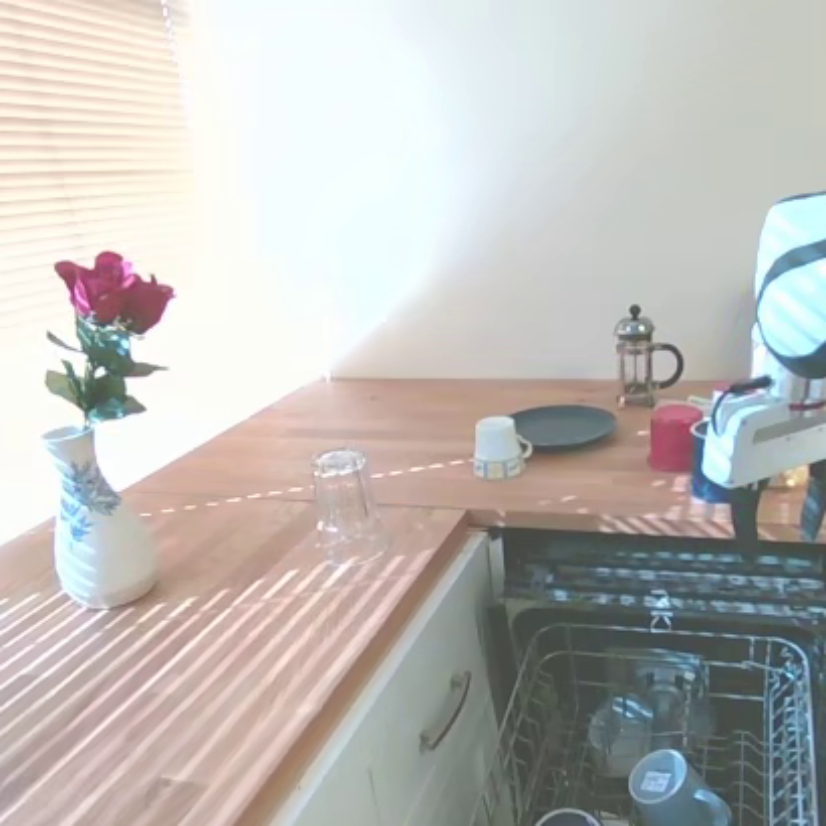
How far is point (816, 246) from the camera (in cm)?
58.4
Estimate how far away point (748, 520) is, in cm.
78.9
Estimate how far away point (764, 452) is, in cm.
75.4
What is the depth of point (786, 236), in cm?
68.9
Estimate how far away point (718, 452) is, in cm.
74.0
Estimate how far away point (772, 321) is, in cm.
61.1
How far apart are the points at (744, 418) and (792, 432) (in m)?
0.069
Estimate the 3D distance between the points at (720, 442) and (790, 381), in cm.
8.3
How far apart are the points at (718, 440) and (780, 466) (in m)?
0.080
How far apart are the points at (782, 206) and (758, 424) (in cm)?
19.0
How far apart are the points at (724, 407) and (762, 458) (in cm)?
6.7
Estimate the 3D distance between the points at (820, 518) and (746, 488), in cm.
12.5
